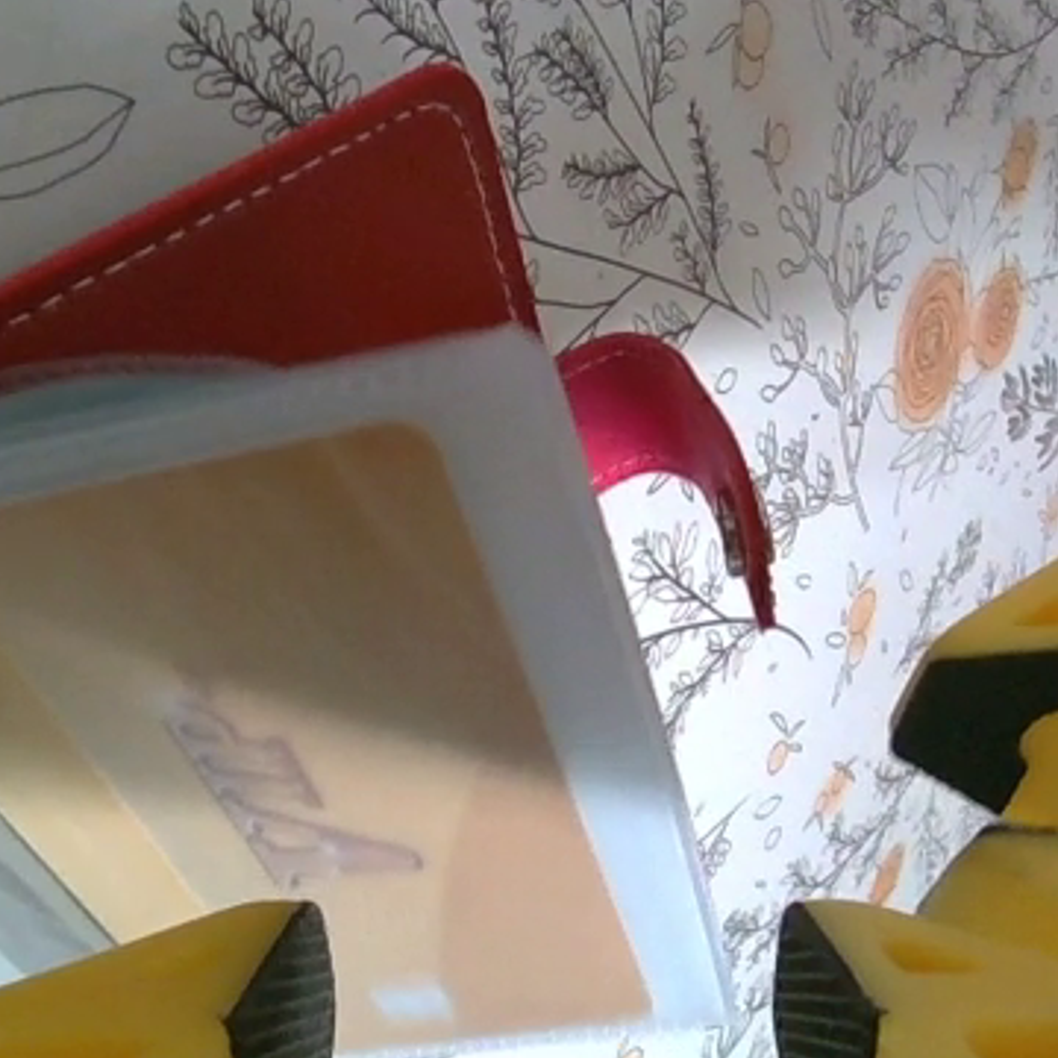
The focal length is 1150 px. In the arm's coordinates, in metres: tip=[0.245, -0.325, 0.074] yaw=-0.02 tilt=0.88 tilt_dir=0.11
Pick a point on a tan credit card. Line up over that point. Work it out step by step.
Tan credit card: pixel (263, 712)
Where the gripper would land: (314, 819)
Error right in the picture ≈ -0.006 m
Error up in the picture ≈ 0.016 m
Picture right, in the arm's axes = (cos(yaw), sin(yaw)) = (cos(-0.02), sin(-0.02)) = (1.000, -0.020)
Picture up, in the arm's axes = (-sin(yaw), cos(yaw)) = (0.020, 1.000)
Move = error right × picture right + error up × picture up = -0.006 × (1.000, -0.020) + 0.016 × (0.020, 1.000) = (-0.006, 0.016) m
New position = tip + move = (0.245, -0.325) + (-0.006, 0.016) = (0.239, -0.309) m
Length of the move = √((-0.006)² + 0.016²) = 0.017 m
Already lined up (within 0.02 m)? 0.017 < 0.02, so yes
